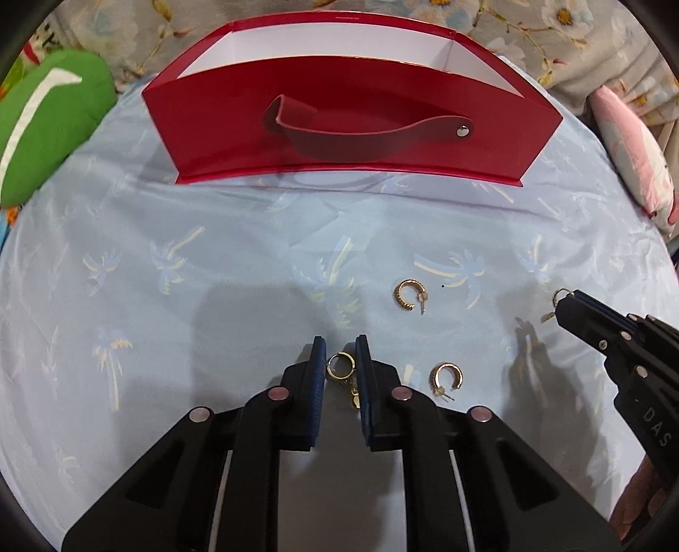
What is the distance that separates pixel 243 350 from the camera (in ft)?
0.413

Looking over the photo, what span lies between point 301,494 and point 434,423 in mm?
84

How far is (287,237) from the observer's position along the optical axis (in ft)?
0.520

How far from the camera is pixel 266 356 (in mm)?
126

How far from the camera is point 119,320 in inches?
4.91

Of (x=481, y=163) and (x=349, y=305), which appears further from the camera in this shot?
(x=481, y=163)

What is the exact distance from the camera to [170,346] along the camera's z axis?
12.2cm

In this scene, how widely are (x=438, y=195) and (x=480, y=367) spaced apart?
128 mm

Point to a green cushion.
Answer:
(47,123)

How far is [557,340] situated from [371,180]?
0.186 m

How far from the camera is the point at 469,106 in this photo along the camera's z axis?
13.9 centimetres

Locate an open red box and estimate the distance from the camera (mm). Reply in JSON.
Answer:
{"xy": [352, 128], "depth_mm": 160}

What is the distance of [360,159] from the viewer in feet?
0.498

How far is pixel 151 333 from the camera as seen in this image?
0.407 ft

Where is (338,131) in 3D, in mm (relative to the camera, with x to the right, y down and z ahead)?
(0, -99, 162)

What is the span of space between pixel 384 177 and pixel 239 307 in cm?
14.1

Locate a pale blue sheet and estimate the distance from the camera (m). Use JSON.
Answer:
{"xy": [170, 221], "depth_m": 0.161}

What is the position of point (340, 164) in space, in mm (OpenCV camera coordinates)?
(1, -87, 191)

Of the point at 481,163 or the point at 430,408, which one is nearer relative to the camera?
the point at 430,408

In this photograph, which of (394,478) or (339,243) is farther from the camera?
(339,243)
